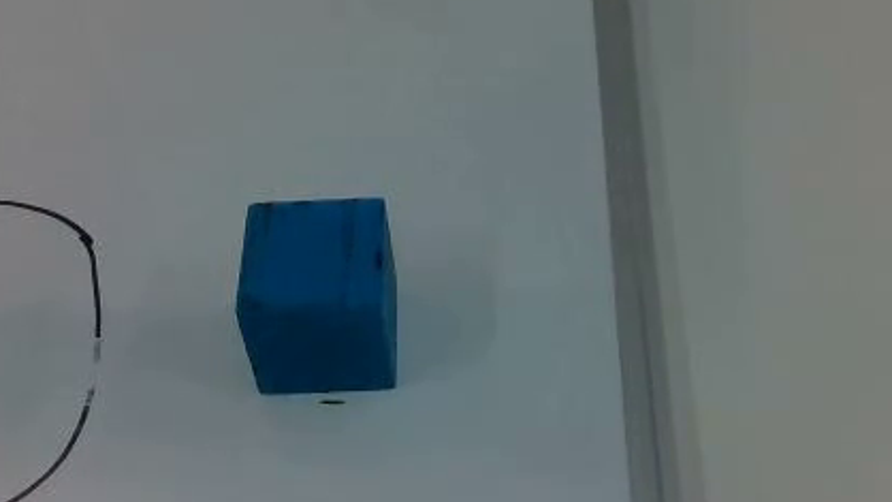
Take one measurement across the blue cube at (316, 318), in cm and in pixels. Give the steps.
Physical span ≈ 6.8 cm
Edges: (312, 202), (320, 394)
Apparent span = √((320 − 312)² + (394 − 202)²) = 192 px
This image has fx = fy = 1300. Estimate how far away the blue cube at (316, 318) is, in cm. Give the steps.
Depth = focal length × physical span / apparent span = 1300 × 6.8 / 192 = 46.0 cm
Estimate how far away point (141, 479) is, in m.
0.446
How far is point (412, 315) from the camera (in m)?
0.485
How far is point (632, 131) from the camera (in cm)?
54.2
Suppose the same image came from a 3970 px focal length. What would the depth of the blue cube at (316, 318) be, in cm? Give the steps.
Depth = focal length × physical span / apparent span = 3970 × 6.8 / 192 = 140.6 cm
